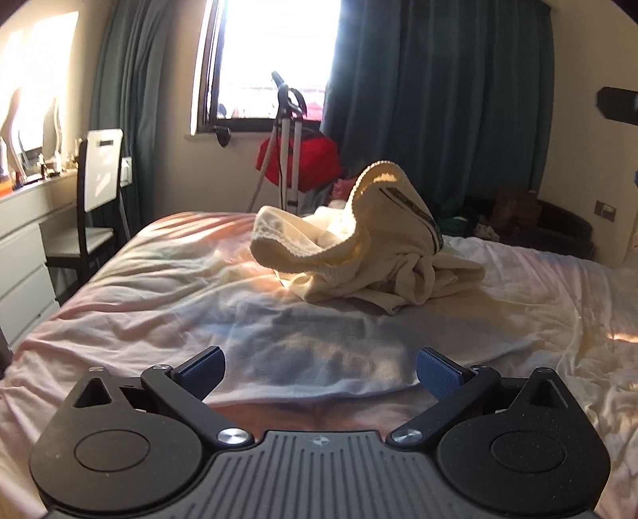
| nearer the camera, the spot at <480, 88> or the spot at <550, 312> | spot at <550, 312> |
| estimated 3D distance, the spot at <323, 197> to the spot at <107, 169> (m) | 1.12 |
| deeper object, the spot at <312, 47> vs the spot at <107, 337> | spot at <312, 47> |
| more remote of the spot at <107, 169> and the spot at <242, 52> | spot at <242, 52> |
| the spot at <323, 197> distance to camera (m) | 1.52 |
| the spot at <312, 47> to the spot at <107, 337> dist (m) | 1.89 |
